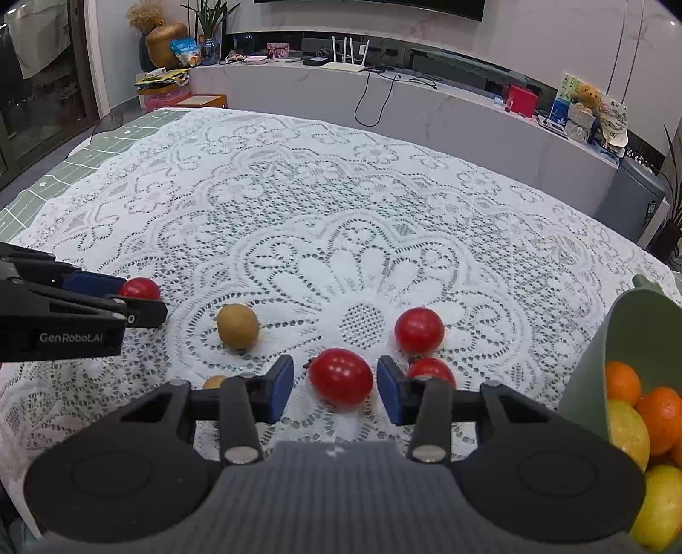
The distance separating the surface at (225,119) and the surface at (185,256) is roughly 351 millimeters.
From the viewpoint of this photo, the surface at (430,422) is 71 millimeters away.
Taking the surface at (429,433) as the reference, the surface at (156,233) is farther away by 194 millimeters.
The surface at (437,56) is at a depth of 1256 millimeters.
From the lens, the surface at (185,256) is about 241 millimeters away.
